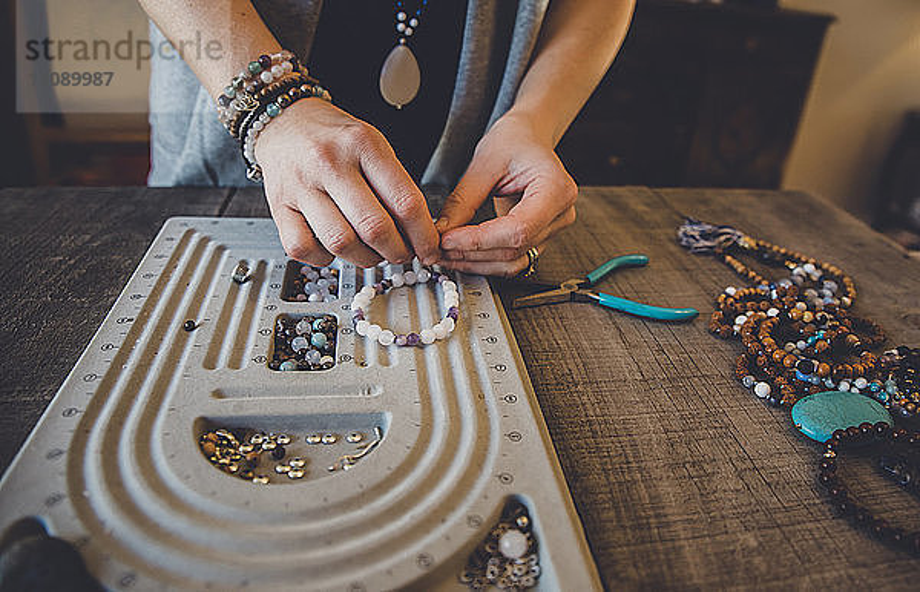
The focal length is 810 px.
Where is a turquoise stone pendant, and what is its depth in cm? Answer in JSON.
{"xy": [836, 413], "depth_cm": 45.6}
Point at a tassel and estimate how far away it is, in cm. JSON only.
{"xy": [706, 236], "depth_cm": 64.6}
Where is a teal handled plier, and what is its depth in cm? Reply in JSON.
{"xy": [598, 296], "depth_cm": 55.1}
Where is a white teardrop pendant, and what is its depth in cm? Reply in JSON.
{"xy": [400, 77], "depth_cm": 65.1}
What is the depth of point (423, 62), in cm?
66.6
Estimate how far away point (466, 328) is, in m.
0.50
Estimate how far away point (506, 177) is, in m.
0.57
